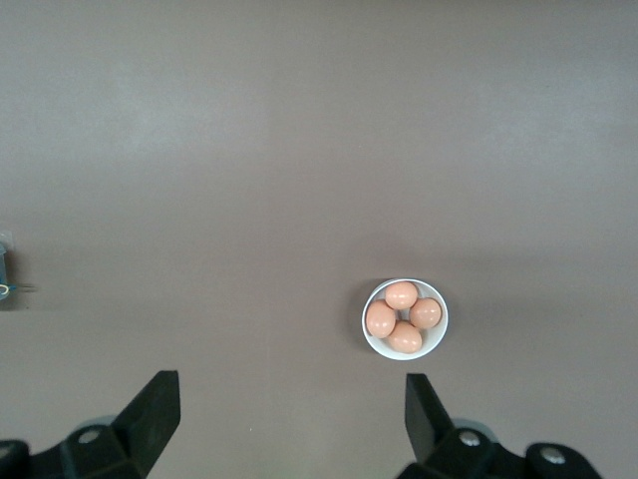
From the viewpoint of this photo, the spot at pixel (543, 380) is 59.1 cm away.
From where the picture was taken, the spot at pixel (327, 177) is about 54.1 cm away.
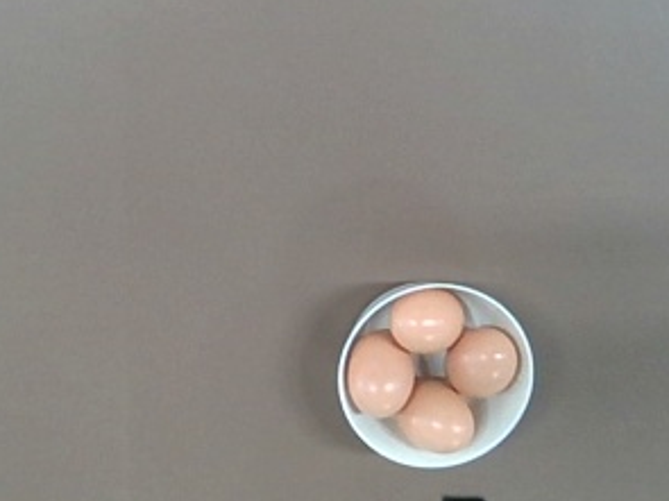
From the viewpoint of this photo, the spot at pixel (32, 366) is 56.7 cm away.
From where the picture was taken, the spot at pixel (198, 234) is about 55.7 cm away.
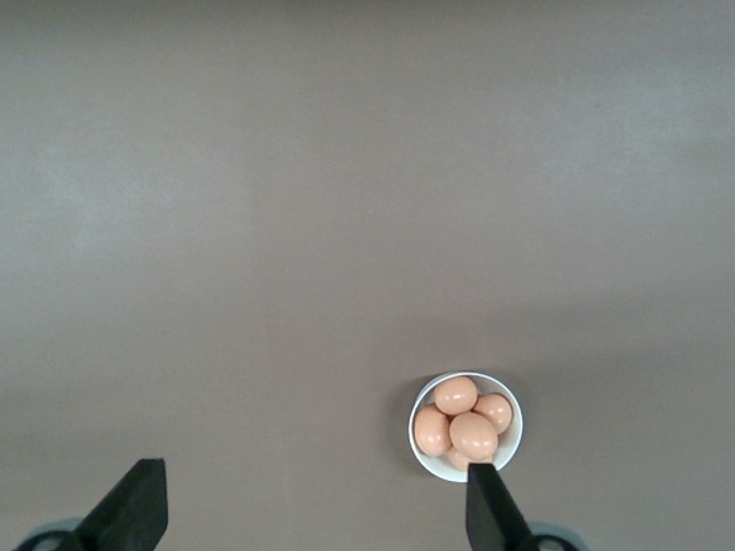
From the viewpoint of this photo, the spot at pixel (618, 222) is 56.4 cm away.
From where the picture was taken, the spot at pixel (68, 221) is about 53.1 cm away.
